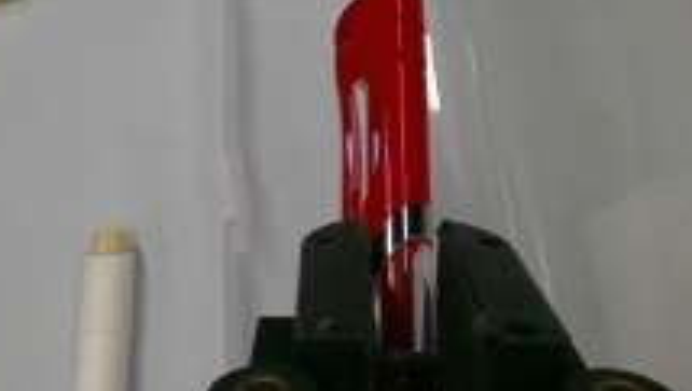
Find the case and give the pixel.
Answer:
(616, 163)

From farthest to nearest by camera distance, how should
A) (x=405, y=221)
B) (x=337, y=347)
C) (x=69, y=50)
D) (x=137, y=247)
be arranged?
(x=69, y=50)
(x=137, y=247)
(x=405, y=221)
(x=337, y=347)

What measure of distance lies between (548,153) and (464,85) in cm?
3.4

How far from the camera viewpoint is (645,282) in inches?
5.88

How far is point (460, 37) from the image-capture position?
0.760 feet

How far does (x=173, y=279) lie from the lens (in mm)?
189

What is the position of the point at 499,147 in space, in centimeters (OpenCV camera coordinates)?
(4.6, -1.4, 21.4)

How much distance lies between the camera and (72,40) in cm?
22.1

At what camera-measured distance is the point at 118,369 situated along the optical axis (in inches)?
6.70

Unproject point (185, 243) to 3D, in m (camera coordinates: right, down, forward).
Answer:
(-0.044, 0.014, 0.194)

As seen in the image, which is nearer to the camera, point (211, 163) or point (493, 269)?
point (493, 269)

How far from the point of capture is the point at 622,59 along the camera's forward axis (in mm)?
232

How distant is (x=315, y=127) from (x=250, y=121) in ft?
0.06

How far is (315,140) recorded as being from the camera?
0.21 meters

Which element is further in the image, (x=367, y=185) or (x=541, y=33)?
(x=541, y=33)

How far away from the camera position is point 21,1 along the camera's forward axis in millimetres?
227

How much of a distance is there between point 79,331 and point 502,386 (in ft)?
0.44
